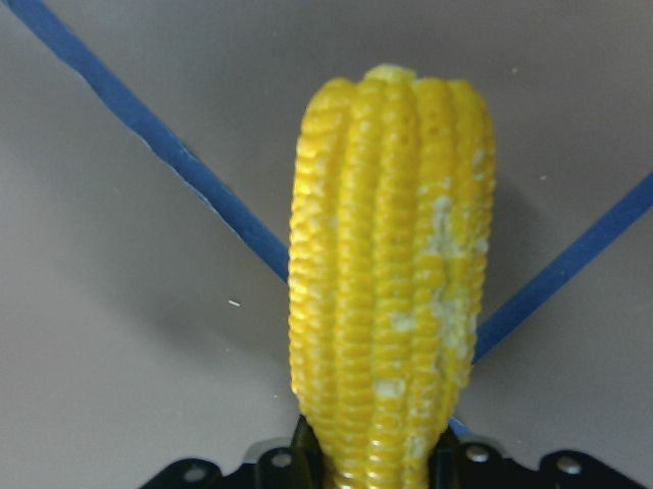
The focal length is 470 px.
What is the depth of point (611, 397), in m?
0.185
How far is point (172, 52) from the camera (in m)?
0.169
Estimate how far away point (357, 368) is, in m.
0.111
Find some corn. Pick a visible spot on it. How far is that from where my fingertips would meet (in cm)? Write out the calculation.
Where the fingertips would meet: pixel (365, 415), depth: about 16.0 cm
Corn: pixel (393, 188), depth: about 10.5 cm
Ahead = object depth - fingertip depth = 10.5 - 16.0 = -5.5 cm
Right of the fingertips: about 0.2 cm
Down from the fingertips: about -7.0 cm
Total distance = sqrt(ahead^2 + right^2 + down^2) = sqrt((-5.5)^2 + 0.2^2 + (-7.0)^2) = 8.9 cm
